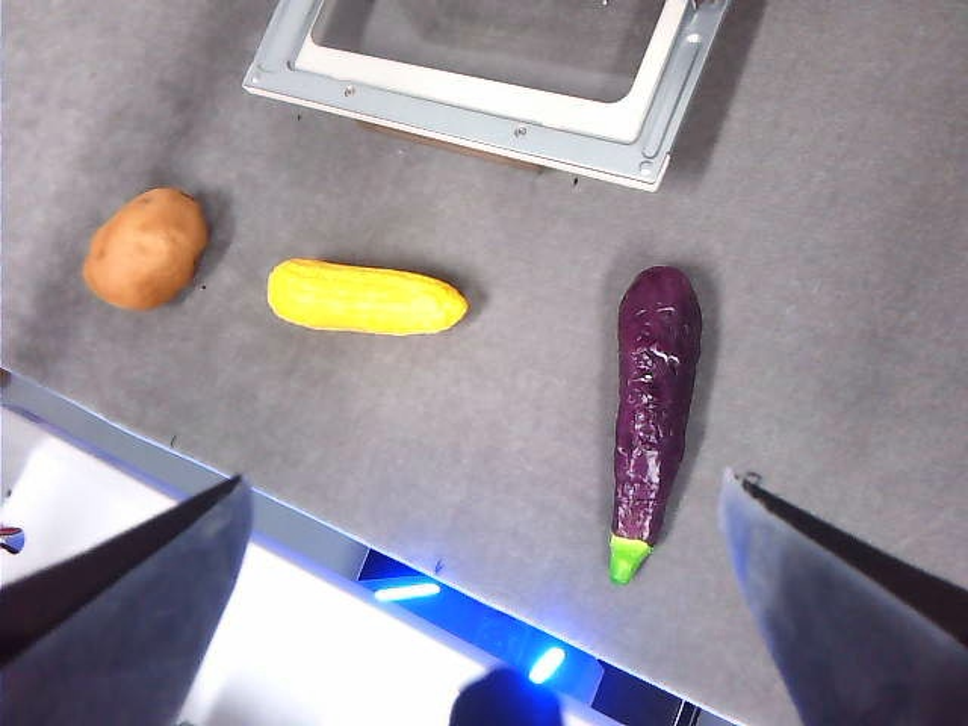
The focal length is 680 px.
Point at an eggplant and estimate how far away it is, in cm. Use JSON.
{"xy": [660, 318], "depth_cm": 34.8}
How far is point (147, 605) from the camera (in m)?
0.076
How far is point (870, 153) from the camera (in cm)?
36.6
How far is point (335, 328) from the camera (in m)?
0.431
